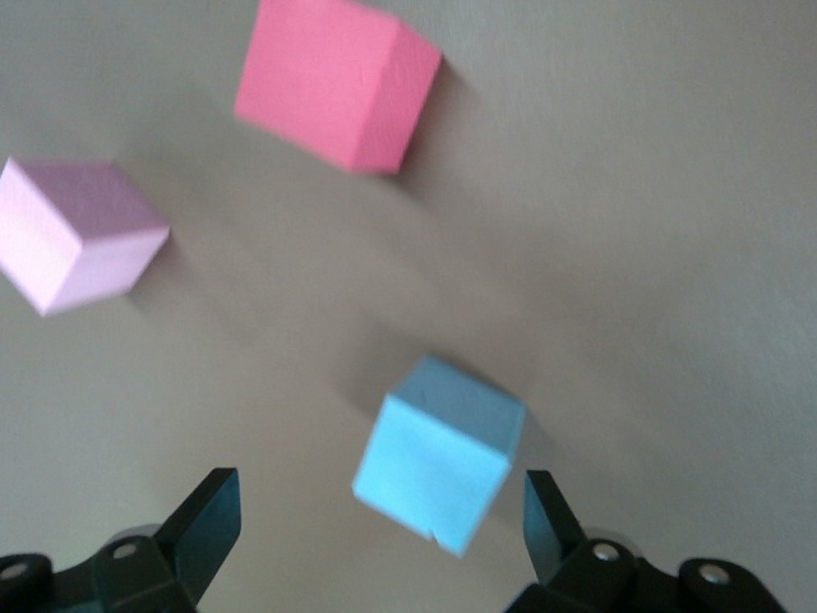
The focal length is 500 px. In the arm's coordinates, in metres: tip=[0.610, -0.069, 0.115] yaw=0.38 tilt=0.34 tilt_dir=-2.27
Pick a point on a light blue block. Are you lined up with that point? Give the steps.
Light blue block: at (438, 459)
Going straight down, the gripper lands at: (437, 407)
Error right in the image ≈ 0.004 m
Error up in the image ≈ -0.021 m
Image right, in the arm's axes = (cos(yaw), sin(yaw)) = (cos(0.38), sin(0.38)) = (0.929, 0.371)
Image up, in the arm's axes = (-sin(yaw), cos(yaw)) = (-0.371, 0.929)
Move = error right × image right + error up × image up = 0.004 × (0.929, 0.371) + (-0.021) × (-0.371, 0.929) = (0.012, -0.018) m
Goal = tip + move = (0.610, -0.069) + (0.012, -0.018) = (0.622, -0.087) m
Distance to move = √(0.012² + (-0.018)²) = 0.022 m
Lined up (within 0.02 m)? 0.022 ≥ 0.02, so no
